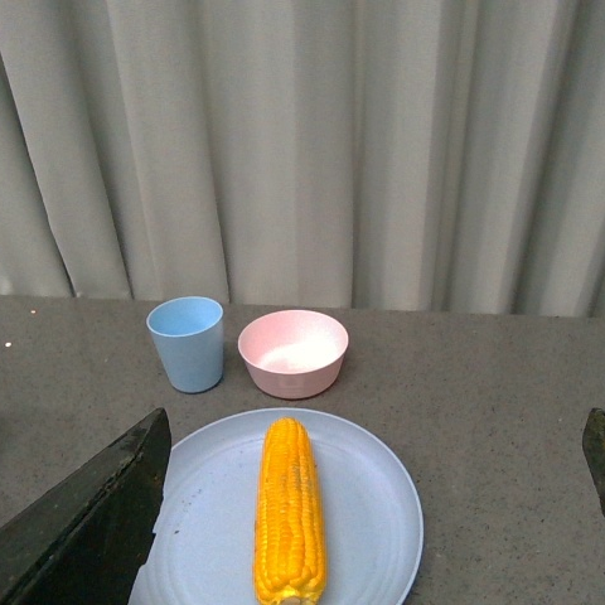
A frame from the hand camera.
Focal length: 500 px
Estimate the physical length of the cup @ (187,339) from the picture.
[a] 7.1 cm
[b] 4.9 cm
[c] 10.3 cm
[d] 14.9 cm
c

What's the grasp width for the bowl @ (293,349)?
[a] 18.4 cm
[b] 11.4 cm
[c] 29.9 cm
[d] 7.0 cm
b

teleop here, will the cup @ (187,339) fit between the pads at 4 cm open?
[a] Yes
[b] No
b

Pick the farther one: the cup @ (187,339) or the bowl @ (293,349).
[a] the cup
[b] the bowl
b

